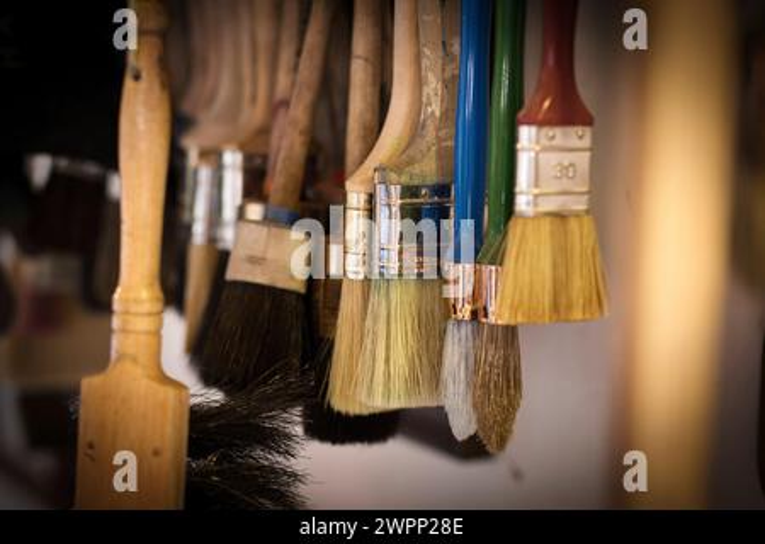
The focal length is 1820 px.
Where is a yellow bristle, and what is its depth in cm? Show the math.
Position in the image: (349, 349)
Edges: (344, 412), (354, 279)
Size in the image = sqrt((354 - 344)^2 + (412 - 279)^2) = 133 px
Real size ≈ 5.5 cm
Distance from the camera = focal length * real size / size in the image = 1820 * 5.5 / 133 = 75.3 cm
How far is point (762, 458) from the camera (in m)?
0.769
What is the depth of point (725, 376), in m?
0.770
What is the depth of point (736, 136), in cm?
75.5
